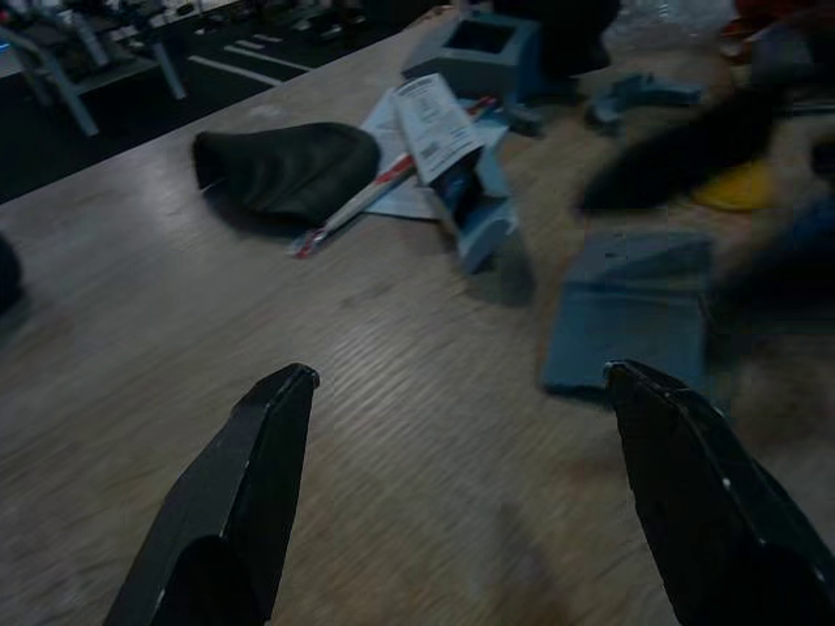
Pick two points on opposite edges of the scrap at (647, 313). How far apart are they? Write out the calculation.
Actual size ≈ 4.8 cm
Edge pixels: (555, 309), (703, 316)
Apparent size = sqrt((703 - 555)^2 + (316 - 309)^2) = 148 px
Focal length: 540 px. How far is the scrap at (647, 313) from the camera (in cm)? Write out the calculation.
Depth = focal length * actual size / apparent size = 540 * 4.8 / 148 = 17.5 cm
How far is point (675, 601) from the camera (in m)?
0.079
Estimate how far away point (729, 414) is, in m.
0.159
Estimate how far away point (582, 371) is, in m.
0.174
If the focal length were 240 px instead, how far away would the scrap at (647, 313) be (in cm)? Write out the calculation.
Depth = focal length * actual size / apparent size = 240 * 4.8 / 148 = 7.8 cm
